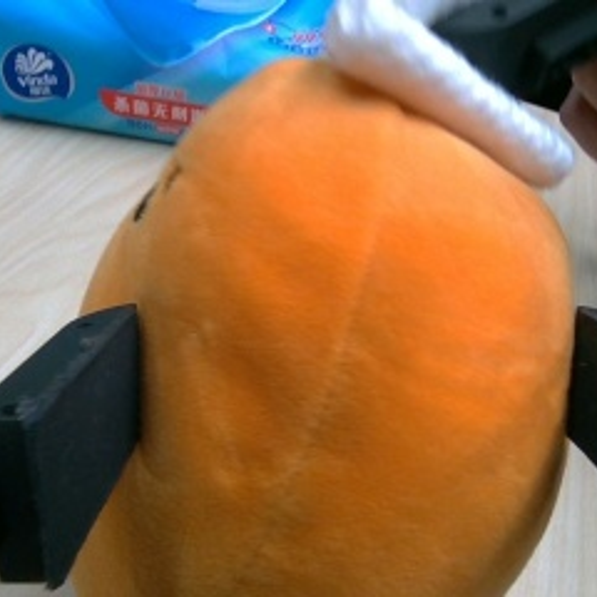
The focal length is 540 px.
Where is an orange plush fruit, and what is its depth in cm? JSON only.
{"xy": [339, 361], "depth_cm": 7.2}
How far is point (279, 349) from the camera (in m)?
0.074
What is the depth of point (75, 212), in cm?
25.2
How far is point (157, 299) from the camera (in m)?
0.085
